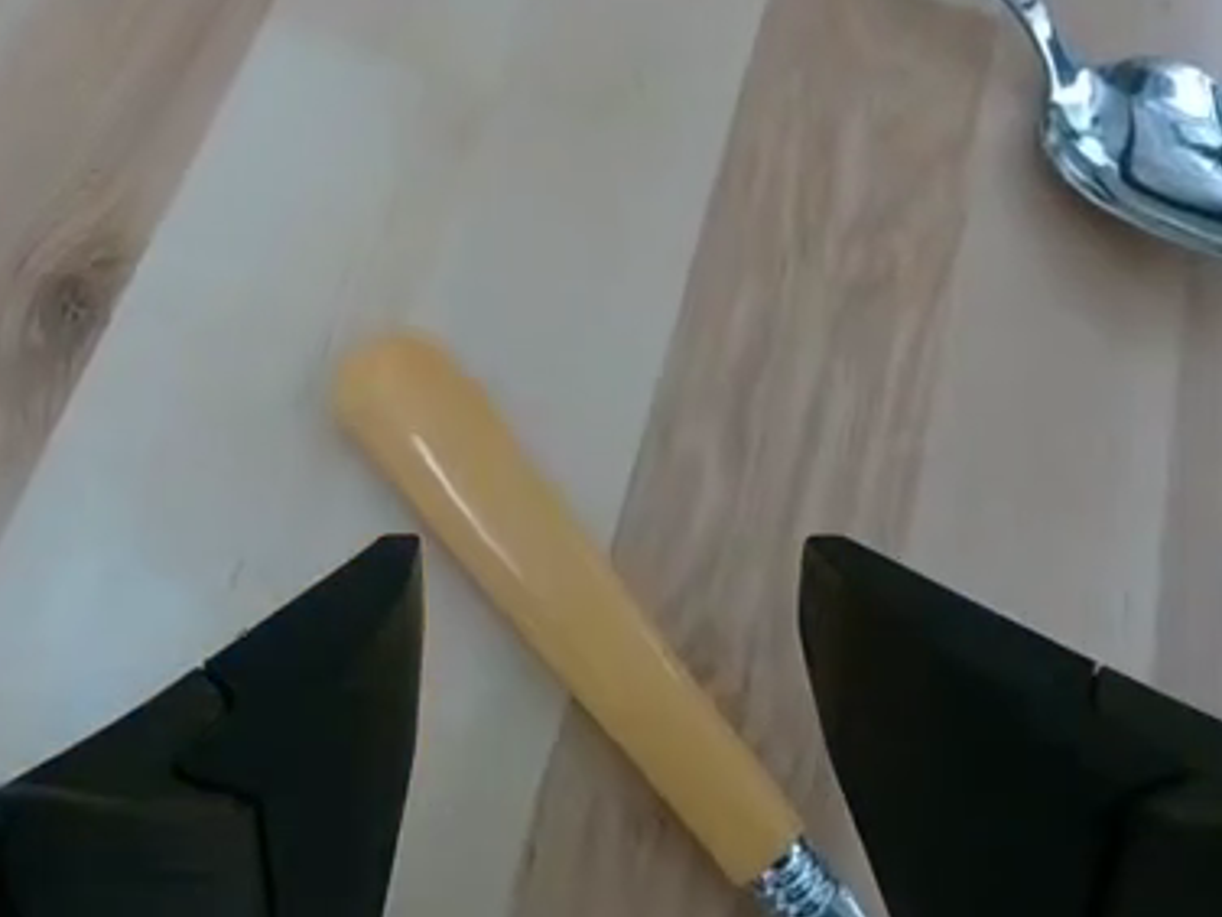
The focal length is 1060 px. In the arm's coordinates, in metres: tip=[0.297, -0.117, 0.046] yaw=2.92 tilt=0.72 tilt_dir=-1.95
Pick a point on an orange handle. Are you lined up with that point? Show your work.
Orange handle: pixel (417, 411)
Going straight down, the gripper lands at: (544, 646)
Offset right in the image ≈ -0.020 m
Offset up in the image ≈ 0.035 m
Image right, in the arm's axes = (cos(yaw), sin(yaw)) = (cos(2.92), sin(2.92)) = (-0.976, 0.220)
Image up, in the arm's axes = (-sin(yaw), cos(yaw)) = (-0.220, -0.976)
Move = offset right × image right + offset up × image up = -0.020 × (-0.976, 0.220) + 0.035 × (-0.220, -0.976) = (0.012, -0.039) m
Goal = tip + move = (0.297, -0.117) + (0.012, -0.039) = (0.309, -0.156) m
Length of the move = √(0.012² + (-0.039)²) = 0.041 m
Lined up (within 0.02 m)? 0.041 ≥ 0.02, so no
